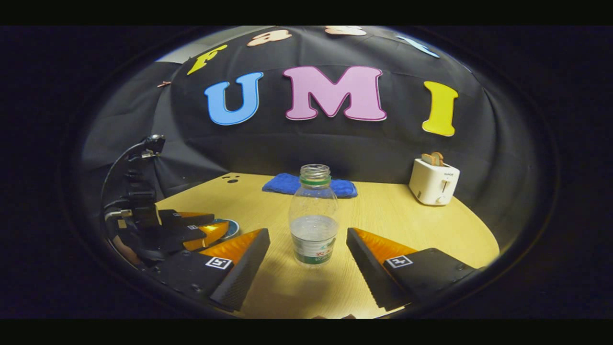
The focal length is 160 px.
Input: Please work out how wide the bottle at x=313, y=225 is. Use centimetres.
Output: My estimate is 5.6 cm.
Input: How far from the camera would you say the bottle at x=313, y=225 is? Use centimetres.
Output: That's 17.5 cm.
